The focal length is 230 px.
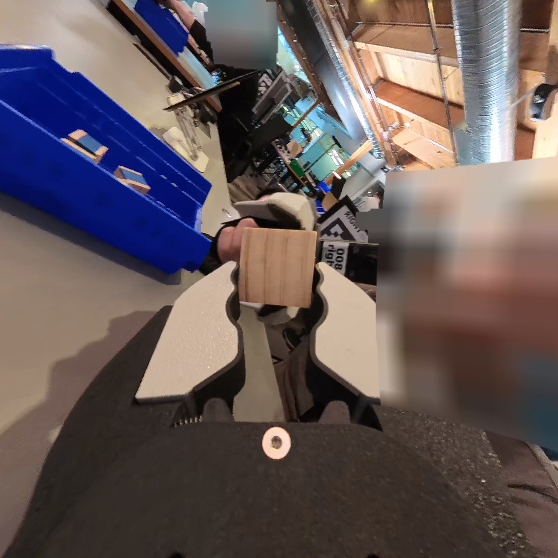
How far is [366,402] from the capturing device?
0.203 ft

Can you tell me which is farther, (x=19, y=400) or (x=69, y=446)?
(x=19, y=400)

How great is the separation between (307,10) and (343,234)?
6288mm

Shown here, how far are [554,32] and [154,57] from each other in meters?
2.854

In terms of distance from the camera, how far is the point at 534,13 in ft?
6.836

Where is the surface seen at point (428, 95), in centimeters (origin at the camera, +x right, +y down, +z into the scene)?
(281.5, -346.0, 440.7)

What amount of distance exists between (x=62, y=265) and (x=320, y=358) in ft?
1.074

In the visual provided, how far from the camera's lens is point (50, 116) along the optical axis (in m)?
0.366

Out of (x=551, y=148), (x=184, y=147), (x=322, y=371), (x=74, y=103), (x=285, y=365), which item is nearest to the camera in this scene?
(x=322, y=371)

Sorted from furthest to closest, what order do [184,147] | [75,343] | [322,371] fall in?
1. [184,147]
2. [75,343]
3. [322,371]

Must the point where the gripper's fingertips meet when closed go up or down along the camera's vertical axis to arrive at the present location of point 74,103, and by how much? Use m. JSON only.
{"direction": "up", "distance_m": 0.265}

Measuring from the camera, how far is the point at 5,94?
0.948 feet

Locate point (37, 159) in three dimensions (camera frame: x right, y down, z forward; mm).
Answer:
(-251, -124, 243)

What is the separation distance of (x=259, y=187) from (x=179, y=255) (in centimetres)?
467.7

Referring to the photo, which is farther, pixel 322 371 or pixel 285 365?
pixel 285 365

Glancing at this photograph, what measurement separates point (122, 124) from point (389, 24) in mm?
5840

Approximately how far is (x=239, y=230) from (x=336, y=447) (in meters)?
0.246

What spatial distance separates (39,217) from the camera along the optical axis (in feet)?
0.917

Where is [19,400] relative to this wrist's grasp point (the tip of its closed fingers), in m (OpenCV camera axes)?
(-0.202, 0.103, 0.038)

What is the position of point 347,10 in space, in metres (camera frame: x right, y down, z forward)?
(1.328, -5.180, 4.523)

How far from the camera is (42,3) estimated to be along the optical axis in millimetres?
694

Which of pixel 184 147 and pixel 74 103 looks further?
pixel 184 147

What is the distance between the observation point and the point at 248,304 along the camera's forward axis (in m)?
0.218

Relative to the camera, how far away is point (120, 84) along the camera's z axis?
2.576 ft

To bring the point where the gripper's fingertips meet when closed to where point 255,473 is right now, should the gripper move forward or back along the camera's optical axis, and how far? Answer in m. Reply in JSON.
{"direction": "back", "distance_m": 0.099}

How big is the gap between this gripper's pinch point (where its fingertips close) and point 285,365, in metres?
0.450

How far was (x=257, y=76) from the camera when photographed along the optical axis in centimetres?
167.0
